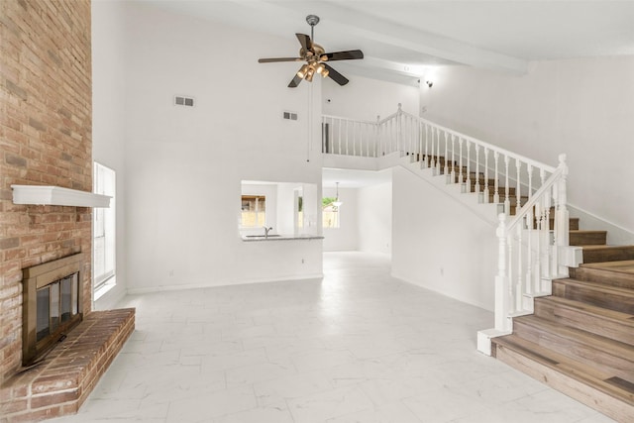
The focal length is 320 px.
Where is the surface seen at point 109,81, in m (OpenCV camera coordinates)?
(-2.90, -1.81, 4.50)

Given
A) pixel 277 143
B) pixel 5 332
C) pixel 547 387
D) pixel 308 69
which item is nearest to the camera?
pixel 5 332

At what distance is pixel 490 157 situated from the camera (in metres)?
6.12

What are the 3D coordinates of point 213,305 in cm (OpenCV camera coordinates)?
(-154, 140, 479)

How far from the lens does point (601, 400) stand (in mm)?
2242

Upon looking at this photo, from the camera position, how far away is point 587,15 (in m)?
3.63

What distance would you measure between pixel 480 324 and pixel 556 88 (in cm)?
391

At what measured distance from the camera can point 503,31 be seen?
14.9ft

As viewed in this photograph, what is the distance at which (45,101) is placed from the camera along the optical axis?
2.65 m

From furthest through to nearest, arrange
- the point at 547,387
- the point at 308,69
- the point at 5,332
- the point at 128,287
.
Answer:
the point at 128,287
the point at 308,69
the point at 547,387
the point at 5,332

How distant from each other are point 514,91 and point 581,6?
2.37 meters

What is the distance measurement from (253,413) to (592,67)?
6041 mm

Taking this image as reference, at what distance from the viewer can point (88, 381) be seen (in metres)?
2.41

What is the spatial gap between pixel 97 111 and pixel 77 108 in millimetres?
846

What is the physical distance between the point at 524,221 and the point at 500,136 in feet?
7.80

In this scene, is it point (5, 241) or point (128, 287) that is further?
point (128, 287)

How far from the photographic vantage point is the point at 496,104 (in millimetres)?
6129

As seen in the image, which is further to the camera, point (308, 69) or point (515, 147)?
point (515, 147)

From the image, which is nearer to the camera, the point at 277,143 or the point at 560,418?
the point at 560,418

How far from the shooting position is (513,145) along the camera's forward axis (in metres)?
5.75

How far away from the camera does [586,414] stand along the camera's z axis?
7.30ft

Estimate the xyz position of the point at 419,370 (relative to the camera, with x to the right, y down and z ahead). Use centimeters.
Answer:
(90, 139, 282)

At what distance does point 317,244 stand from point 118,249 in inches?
142
